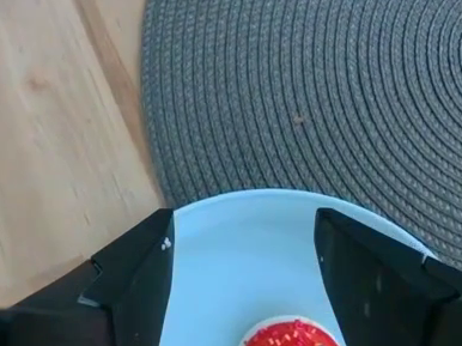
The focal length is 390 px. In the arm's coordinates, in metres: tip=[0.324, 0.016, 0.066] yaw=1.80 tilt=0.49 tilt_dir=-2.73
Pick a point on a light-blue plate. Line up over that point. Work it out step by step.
Light-blue plate: pixel (245, 268)
Where the gripper would land: (251, 224)
Offset right in the image ≈ -0.003 m
Offset up in the image ≈ -0.021 m
Image right, in the arm's axes = (cos(yaw), sin(yaw)) = (cos(1.80), sin(1.80)) = (-0.227, 0.974)
Image up, in the arm's axes = (-sin(yaw), cos(yaw)) = (-0.974, -0.227)
Move = offset right × image right + offset up × image up = -0.003 × (-0.227, 0.974) + (-0.021) × (-0.974, -0.227) = (0.021, 0.002) m
Target = tip + move = (0.324, 0.016) + (0.021, 0.002) = (0.345, 0.018) m
Distance to move = √(0.021² + 0.002²) = 0.021 m
Lined up already (within 0.02 m)? 0.021 ≥ 0.02, so no
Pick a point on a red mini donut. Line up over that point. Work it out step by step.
Red mini donut: pixel (287, 343)
Where the gripper would land: (251, 224)
Offset right in the image ≈ 0.014 m
Offset up in the image ≈ -0.049 m
Image right, in the arm's axes = (cos(yaw), sin(yaw)) = (cos(1.80), sin(1.80)) = (-0.227, 0.974)
Image up, in the arm's axes = (-sin(yaw), cos(yaw)) = (-0.974, -0.227)
Move = offset right × image right + offset up × image up = 0.014 × (-0.227, 0.974) + (-0.049) × (-0.974, -0.227) = (0.045, 0.025) m
Target = tip + move = (0.324, 0.016) + (0.045, 0.025) = (0.369, 0.041) m
Distance to move = √(0.045² + 0.025²) = 0.051 m
Lined up already (within 0.02 m)? 0.051 ≥ 0.02, so no
